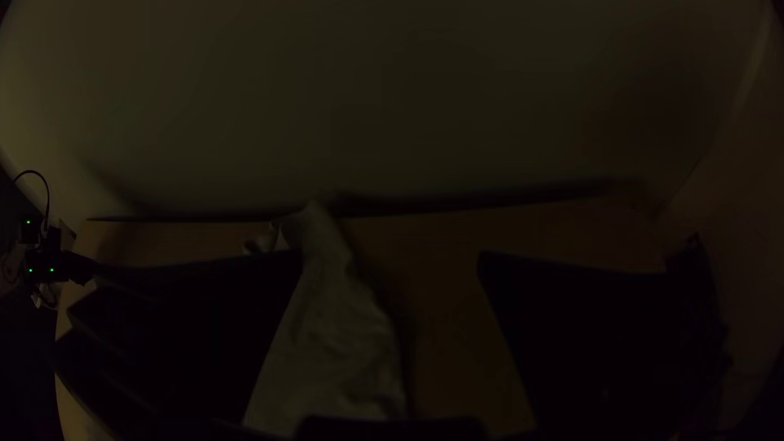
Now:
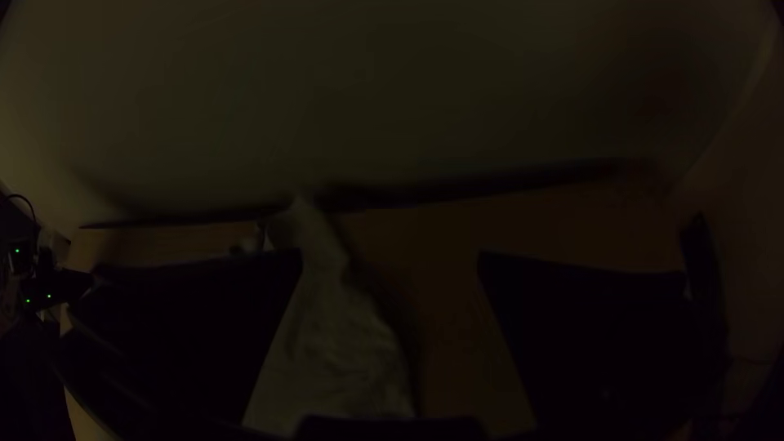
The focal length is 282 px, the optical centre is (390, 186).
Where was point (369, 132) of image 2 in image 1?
[376, 145]
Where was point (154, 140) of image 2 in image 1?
[183, 140]
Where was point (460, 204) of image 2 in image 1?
[452, 212]
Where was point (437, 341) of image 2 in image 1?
[428, 329]
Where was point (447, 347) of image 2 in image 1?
[436, 335]
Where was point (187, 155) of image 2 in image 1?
[212, 156]
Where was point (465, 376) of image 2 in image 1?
[453, 362]
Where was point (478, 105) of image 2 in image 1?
[469, 125]
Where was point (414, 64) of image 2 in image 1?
[416, 90]
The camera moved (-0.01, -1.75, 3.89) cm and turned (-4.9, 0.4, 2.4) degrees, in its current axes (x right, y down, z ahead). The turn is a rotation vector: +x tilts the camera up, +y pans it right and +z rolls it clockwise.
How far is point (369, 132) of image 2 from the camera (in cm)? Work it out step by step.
In image 1: (376, 145)
Lens distortion: small
Corrected for the turn = (376, 145) rotated by (4.9, -0.4, -2.4) degrees = (372, 121)
Disparity in y = 121 - 132 = -11 px
Pixels from centre = 121 - 186 = -65 px
Depth = (focal length * move down - pixels from centre * move ahead) / disparity = (282 * (-1.75) - (-65) * 3.89) / (-11) = (-493.5 - (-252.85)) / (-11) = -240.65 / (-11) = 21.9 cm
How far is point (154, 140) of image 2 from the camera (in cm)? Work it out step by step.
In image 1: (183, 140)
Lens distortion: too large to triangulate
Estimated depth: about 20.7 cm
